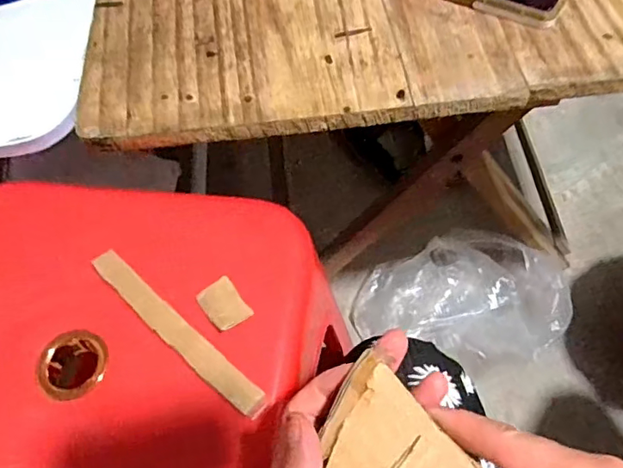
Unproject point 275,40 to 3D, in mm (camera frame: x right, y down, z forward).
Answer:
(-29, -155, 435)

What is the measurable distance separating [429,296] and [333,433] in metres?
0.580

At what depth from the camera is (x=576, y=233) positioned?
0.967 m

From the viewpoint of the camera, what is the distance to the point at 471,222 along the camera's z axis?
0.872m

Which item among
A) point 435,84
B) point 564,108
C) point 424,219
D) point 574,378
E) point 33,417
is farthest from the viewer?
point 564,108

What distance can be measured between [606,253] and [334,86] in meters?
0.734

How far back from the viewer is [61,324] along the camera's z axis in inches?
14.78

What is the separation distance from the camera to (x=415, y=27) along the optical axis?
0.432m

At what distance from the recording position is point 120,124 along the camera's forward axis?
15.43 inches

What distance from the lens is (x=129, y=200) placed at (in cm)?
42.2

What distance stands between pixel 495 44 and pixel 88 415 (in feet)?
1.283

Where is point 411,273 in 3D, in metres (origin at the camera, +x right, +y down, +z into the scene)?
(0.152, 0.060, 0.829)

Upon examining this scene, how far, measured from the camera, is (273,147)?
960 mm

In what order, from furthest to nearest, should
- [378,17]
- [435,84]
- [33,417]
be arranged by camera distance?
1. [378,17]
2. [435,84]
3. [33,417]

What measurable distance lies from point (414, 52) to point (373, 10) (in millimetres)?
61

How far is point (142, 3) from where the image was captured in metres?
0.471

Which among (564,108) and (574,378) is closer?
(574,378)

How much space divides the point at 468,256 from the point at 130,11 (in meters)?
0.600

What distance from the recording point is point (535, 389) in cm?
79.5

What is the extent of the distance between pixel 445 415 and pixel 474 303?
0.605 meters

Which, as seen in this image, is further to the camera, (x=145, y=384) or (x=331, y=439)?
(x=145, y=384)

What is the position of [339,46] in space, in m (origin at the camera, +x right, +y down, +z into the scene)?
(0.022, -0.146, 0.426)
